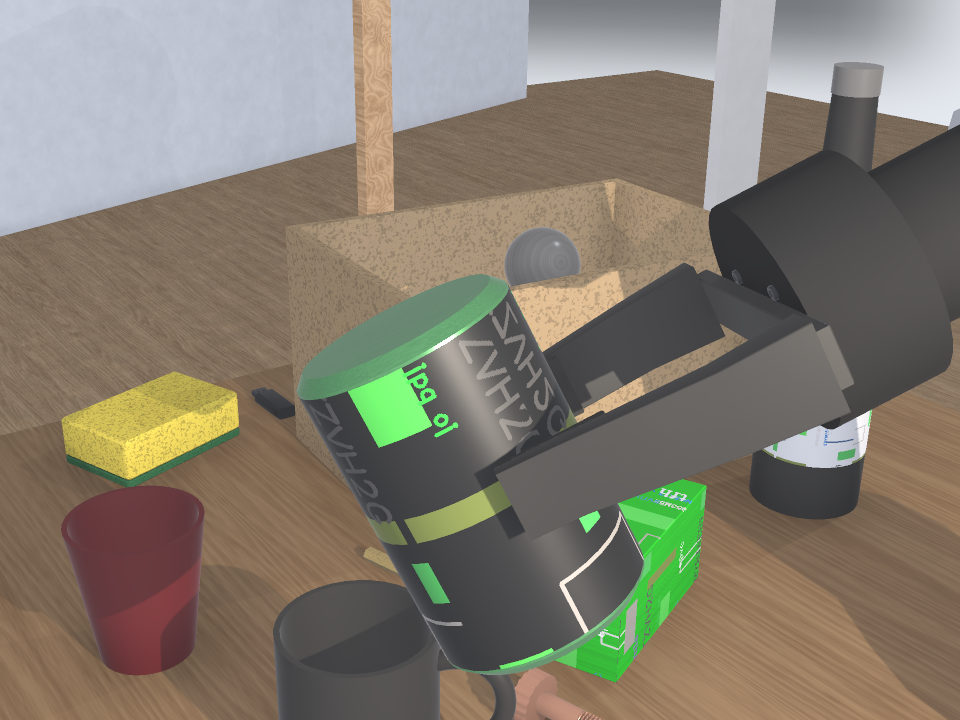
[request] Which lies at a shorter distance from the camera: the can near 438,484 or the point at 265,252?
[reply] the can near 438,484
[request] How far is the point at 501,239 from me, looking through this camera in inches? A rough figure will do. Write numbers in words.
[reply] thirty-eight inches
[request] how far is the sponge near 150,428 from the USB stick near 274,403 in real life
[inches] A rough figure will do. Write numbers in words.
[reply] five inches
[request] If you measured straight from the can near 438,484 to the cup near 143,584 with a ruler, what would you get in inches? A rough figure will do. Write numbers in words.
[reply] thirteen inches
